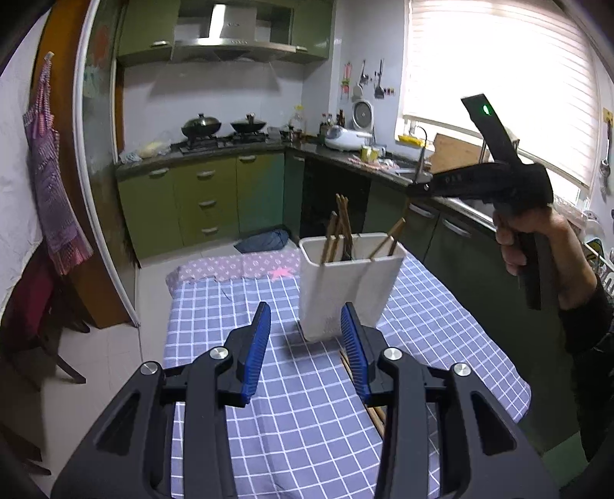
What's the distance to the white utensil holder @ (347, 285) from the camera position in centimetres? 31 centimeters
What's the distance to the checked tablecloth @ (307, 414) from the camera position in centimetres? 26 centimeters
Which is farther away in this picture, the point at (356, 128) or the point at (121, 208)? The point at (356, 128)
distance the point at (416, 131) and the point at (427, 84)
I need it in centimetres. 37 centimeters
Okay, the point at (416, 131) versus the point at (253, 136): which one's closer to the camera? The point at (416, 131)
